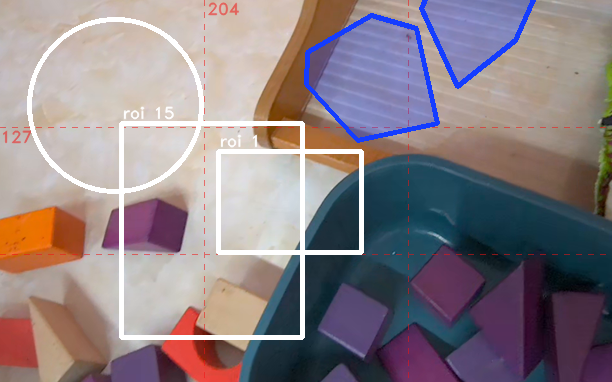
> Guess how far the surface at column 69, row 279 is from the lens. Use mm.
The camera is 324 millimetres from the surface at column 69, row 279.
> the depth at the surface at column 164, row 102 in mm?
It's about 369 millimetres away.
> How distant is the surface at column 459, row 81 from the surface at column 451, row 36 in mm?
roughly 37 millimetres
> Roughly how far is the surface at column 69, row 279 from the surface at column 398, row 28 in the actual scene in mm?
~299 millimetres
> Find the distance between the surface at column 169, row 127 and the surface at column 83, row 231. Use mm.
98 millimetres
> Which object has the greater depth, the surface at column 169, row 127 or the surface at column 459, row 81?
It's the surface at column 169, row 127.
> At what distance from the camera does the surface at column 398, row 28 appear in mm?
Somewhere near 337 millimetres.
